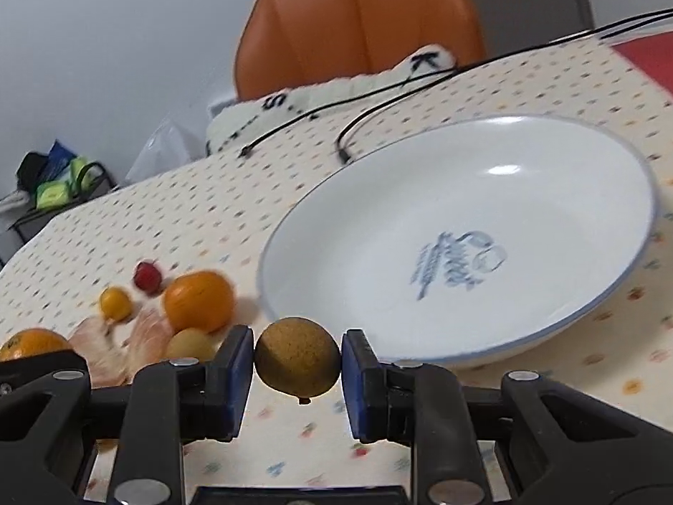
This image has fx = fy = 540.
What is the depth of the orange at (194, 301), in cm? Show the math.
Physical size ≈ 4.3 cm
Opposite edges: (163, 301), (234, 301)
Size in pixels = 234 − 163 = 71 px
Distance from the camera = focal length × physical size / size in pixels = 540 × 4.3 / 71 = 32.7 cm
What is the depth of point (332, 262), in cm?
30.8
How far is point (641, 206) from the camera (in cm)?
20.4
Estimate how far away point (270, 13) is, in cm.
96.1
